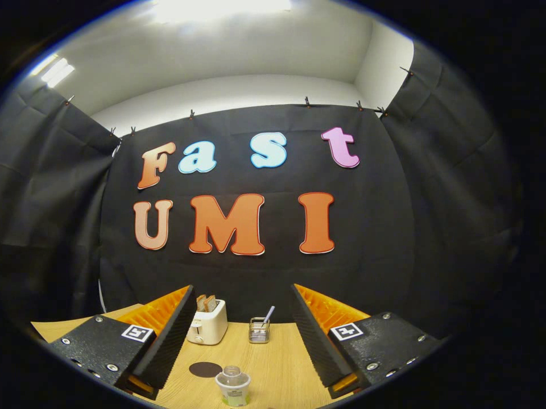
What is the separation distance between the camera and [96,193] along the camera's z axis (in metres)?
0.882

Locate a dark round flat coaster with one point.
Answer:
(205, 369)

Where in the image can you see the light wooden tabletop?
[278, 363]

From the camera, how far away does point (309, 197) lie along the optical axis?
81.1cm

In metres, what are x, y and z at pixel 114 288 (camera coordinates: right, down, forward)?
(-0.949, 0.595, 0.713)

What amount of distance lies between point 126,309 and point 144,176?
0.933 metres

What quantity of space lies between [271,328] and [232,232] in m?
0.507

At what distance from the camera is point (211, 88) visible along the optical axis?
4.899ft

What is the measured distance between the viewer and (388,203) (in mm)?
785

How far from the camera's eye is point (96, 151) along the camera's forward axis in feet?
3.117

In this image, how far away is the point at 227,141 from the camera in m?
0.969

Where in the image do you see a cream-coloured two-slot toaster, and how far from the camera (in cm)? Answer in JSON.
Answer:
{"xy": [208, 322], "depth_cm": 43.7}

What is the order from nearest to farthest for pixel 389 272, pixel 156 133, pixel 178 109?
pixel 389 272, pixel 156 133, pixel 178 109

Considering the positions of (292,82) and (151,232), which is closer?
(151,232)

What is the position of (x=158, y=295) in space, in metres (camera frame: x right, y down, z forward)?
(-0.579, 0.548, 0.728)

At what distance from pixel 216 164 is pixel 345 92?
6.149ft

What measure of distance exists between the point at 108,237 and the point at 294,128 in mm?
1376

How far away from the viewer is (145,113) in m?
1.379

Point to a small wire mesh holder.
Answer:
(260, 330)

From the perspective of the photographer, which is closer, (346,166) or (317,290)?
(317,290)

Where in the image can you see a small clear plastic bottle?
(232, 385)

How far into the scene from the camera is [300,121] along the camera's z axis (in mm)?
987
